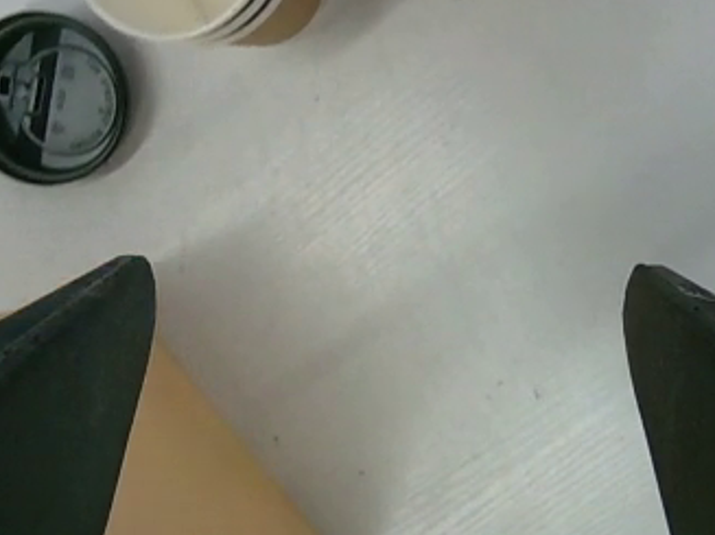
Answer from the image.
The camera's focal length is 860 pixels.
Give the depth of the spot at (145, 514) relative to the camera. I need it in mm. Answer: 360 mm.
I want the one farther from the camera, the spot at (702, 457) or the spot at (598, 529). Answer: The spot at (598, 529).
Give the depth of the spot at (545, 243) relative to the camera. I need it in mm. Answer: 422 mm.
The spot at (145, 514) is how far from the loose black lid at (42, 94)? I need it in mm. Answer: 233 mm.
Estimate depth: the spot at (359, 271). I need it in mm. Answer: 447 mm.
What's the distance from my viewpoint to the loose black lid at (42, 94)? I need it in mm. Answer: 463 mm.
Depth estimate for the spot at (418, 448), please. I need it in mm. Answer: 451 mm.
